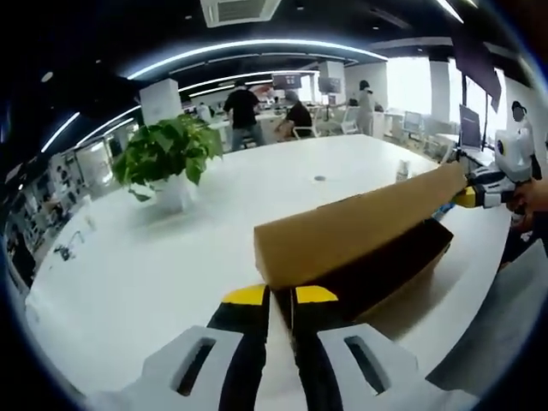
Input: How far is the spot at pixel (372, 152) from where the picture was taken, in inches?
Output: 32.1 inches.
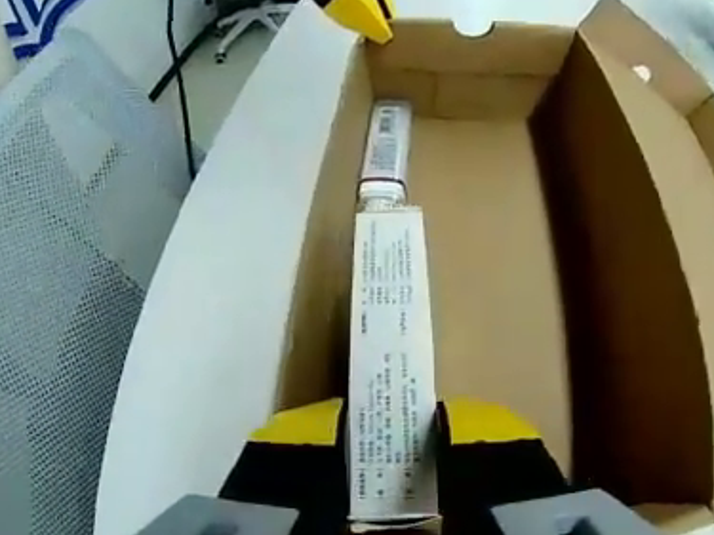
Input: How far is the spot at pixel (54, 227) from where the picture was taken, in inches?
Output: 9.1 inches.
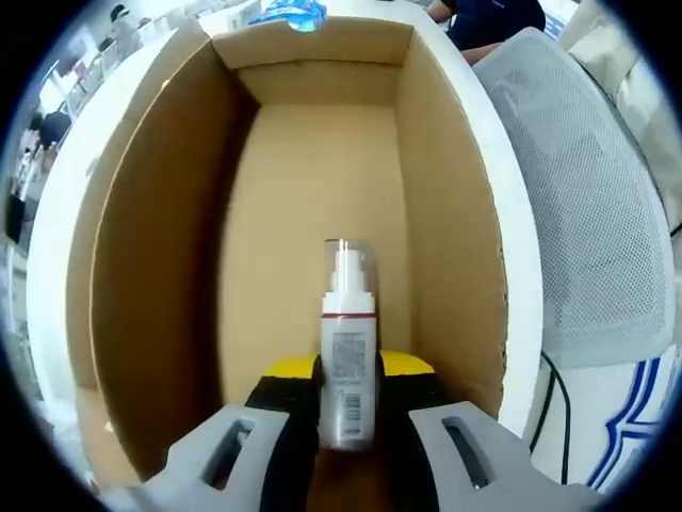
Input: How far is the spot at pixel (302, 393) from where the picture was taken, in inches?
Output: 2.8 inches.
